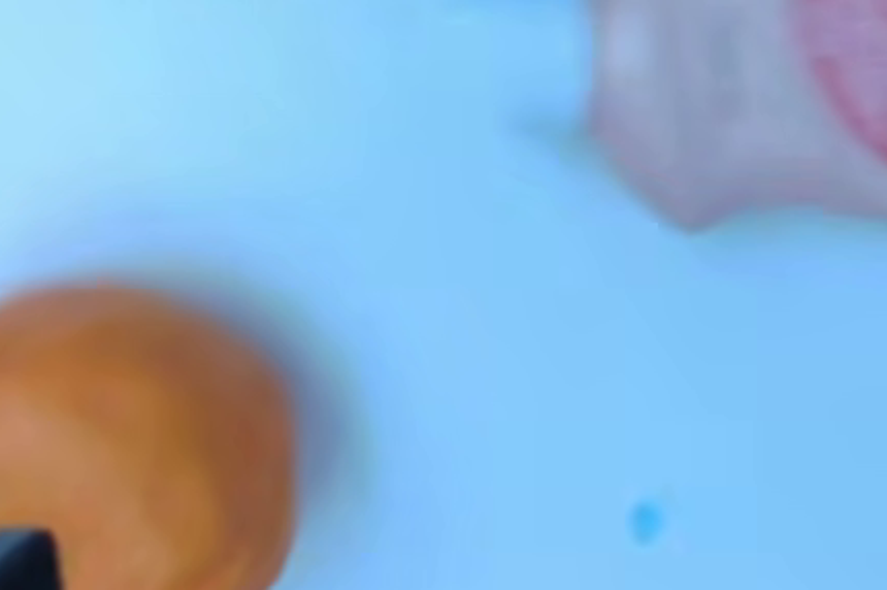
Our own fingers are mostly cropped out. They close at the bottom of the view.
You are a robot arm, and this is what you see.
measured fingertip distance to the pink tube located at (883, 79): 13 cm
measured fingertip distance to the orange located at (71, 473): 10 cm
